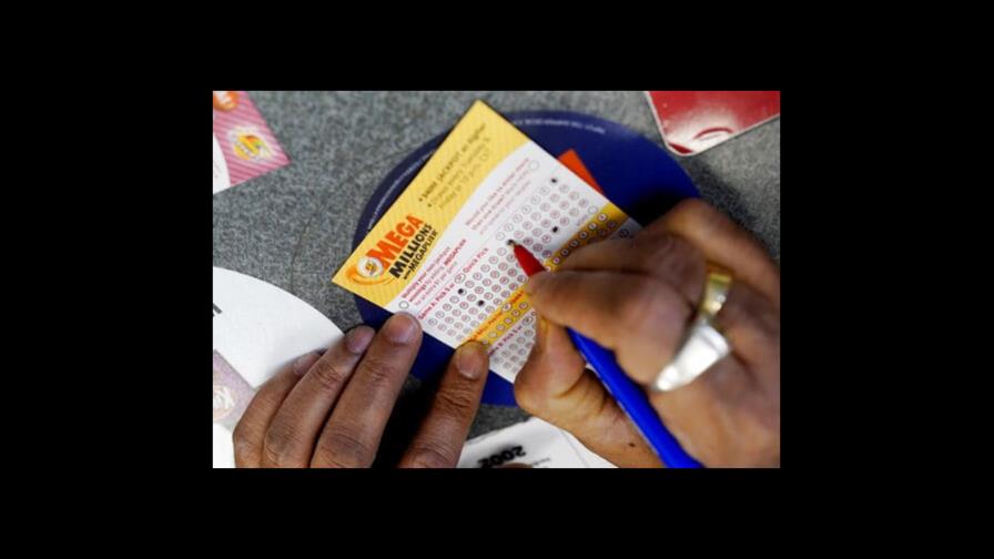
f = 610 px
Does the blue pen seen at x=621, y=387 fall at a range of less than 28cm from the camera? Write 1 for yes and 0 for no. 1
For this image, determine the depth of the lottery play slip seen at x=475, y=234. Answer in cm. 22.3cm
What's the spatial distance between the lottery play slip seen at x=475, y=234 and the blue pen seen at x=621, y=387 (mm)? 75mm
